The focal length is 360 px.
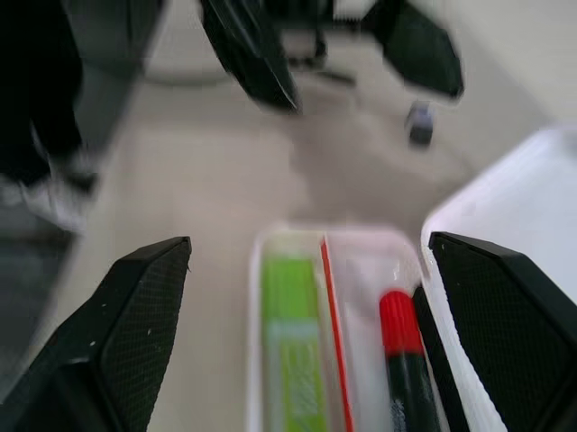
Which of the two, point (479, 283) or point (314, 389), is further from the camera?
point (314, 389)

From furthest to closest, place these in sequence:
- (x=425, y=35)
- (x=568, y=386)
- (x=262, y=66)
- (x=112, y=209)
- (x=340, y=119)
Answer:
(x=340, y=119) > (x=112, y=209) > (x=425, y=35) > (x=262, y=66) > (x=568, y=386)

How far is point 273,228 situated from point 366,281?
6.3cm

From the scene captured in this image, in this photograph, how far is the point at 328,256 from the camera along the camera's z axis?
0.672 feet

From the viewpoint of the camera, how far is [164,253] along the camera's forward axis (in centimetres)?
8.4

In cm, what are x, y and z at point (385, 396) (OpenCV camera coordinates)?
(4.9, 8.5, 16.7)

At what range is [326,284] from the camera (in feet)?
0.648

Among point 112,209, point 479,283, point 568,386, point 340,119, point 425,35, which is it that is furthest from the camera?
point 340,119

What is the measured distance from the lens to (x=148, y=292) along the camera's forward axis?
0.236ft

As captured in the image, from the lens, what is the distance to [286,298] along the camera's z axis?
7.12 inches

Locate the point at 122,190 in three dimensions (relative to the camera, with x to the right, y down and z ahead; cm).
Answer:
(-10.5, -1.7, 23.3)

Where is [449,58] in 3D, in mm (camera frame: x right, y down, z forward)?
(75, -71, 158)

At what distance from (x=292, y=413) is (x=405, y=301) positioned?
77mm

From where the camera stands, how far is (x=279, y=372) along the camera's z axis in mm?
163

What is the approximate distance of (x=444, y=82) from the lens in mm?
160

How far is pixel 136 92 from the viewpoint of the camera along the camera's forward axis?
0.998ft

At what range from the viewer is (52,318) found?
0.176 meters

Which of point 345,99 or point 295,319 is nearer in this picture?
point 295,319

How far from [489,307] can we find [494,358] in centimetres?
1.0

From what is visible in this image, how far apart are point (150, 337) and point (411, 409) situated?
0.424ft

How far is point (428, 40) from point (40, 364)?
18.3cm

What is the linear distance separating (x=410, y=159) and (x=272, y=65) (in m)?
0.181
